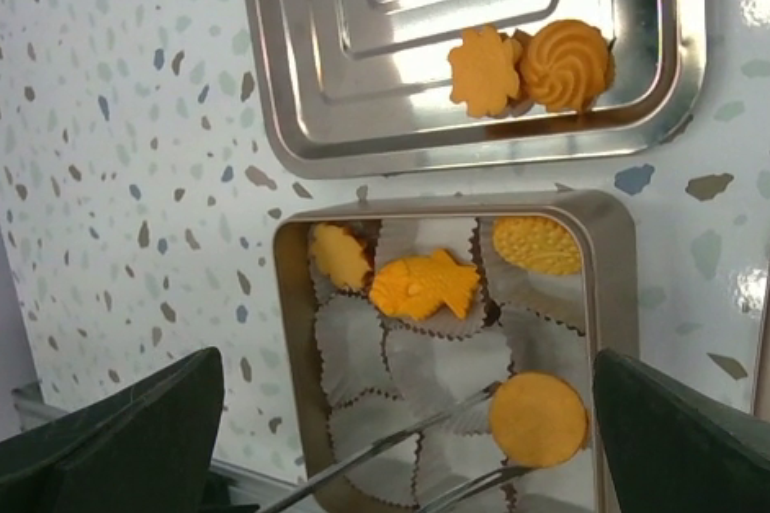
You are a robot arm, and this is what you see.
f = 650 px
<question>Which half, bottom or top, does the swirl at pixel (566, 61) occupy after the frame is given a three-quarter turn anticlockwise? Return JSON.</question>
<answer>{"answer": "bottom"}</answer>
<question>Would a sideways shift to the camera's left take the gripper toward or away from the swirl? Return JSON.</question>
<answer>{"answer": "away from"}</answer>
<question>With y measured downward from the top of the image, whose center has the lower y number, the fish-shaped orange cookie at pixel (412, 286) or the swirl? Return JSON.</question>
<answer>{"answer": "the swirl"}</answer>
